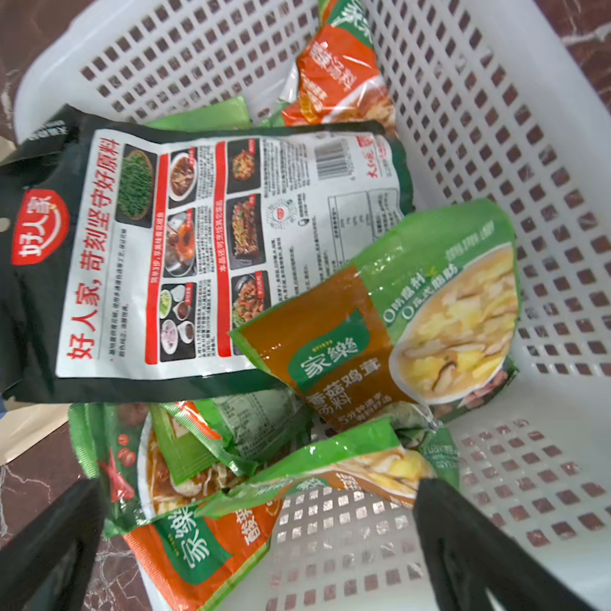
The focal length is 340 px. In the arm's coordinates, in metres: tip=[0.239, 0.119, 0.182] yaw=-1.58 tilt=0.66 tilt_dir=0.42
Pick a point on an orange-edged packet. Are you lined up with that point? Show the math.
Orange-edged packet: pixel (195, 554)
Where the gripper would land if lowered straight down: (293, 451)
Error right in the picture: about -0.060 m
Error up in the picture: about -0.063 m
Picture right, in the arm's axes = (cos(yaw), sin(yaw)) = (cos(-1.58), sin(-1.58)) = (-0.009, -1.000)
Picture up, in the arm's axes = (-sin(yaw), cos(yaw)) = (1.000, -0.009)
Move = error right * picture right + error up * picture up = -0.060 * (-0.009, -1.000) + (-0.063) * (1.000, -0.009) = (-0.062, 0.061) m
New position = tip + move = (0.239, 0.119) + (-0.062, 0.061) = (0.177, 0.180) m
Length of the move = sqrt((-0.062)^2 + 0.061^2) = 0.087 m
Lined up (within 0.02 m)? 0.087 >= 0.02, so no
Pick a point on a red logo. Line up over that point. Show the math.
Red logo: pixel (39, 230)
Where the gripper would land if lowered straight down: (293, 451)
Error right in the picture: about -0.149 m
Error up in the picture: about 0.100 m
Picture right, in the arm's axes = (cos(yaw), sin(yaw)) = (cos(-1.58), sin(-1.58)) = (-0.009, -1.000)
Picture up, in the arm's axes = (-sin(yaw), cos(yaw)) = (1.000, -0.009)
Move = error right * picture right + error up * picture up = -0.149 * (-0.009, -1.000) + 0.100 * (1.000, -0.009) = (0.101, 0.148) m
New position = tip + move = (0.239, 0.119) + (0.101, 0.148) = (0.340, 0.267) m
Length of the move = sqrt(0.101^2 + 0.148^2) = 0.179 m
Already lined up (within 0.02 m)? 0.179 >= 0.02, so no
